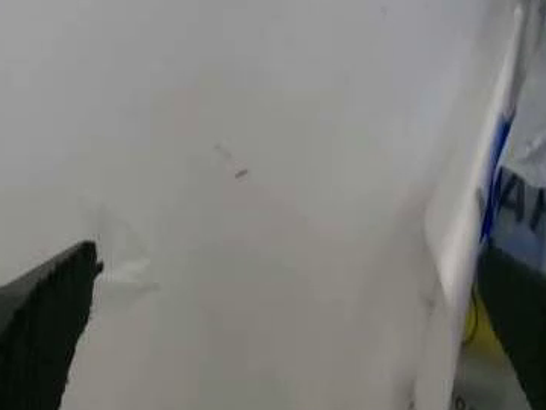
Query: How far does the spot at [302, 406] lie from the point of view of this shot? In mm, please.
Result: 420 millimetres
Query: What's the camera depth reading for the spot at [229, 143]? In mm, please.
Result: 396 millimetres
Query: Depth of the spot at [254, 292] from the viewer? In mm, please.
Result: 407 millimetres
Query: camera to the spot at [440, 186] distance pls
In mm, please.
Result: 421 millimetres
